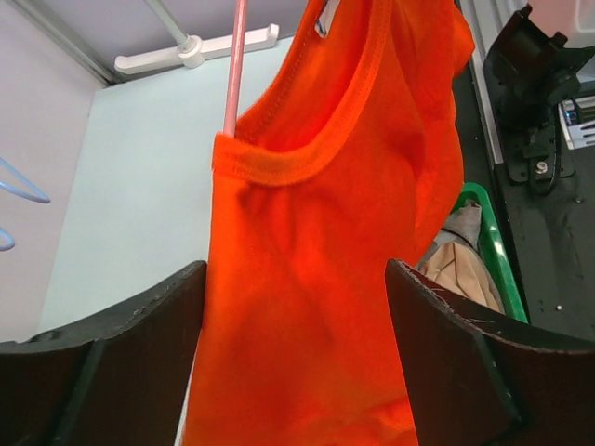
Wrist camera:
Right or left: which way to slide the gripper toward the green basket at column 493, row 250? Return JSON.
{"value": "right"}
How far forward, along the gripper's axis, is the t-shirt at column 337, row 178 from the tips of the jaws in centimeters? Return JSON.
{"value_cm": 5.2}
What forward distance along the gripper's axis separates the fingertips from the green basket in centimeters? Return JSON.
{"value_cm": 14.2}
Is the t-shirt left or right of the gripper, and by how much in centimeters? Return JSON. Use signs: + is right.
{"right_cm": 2.1}
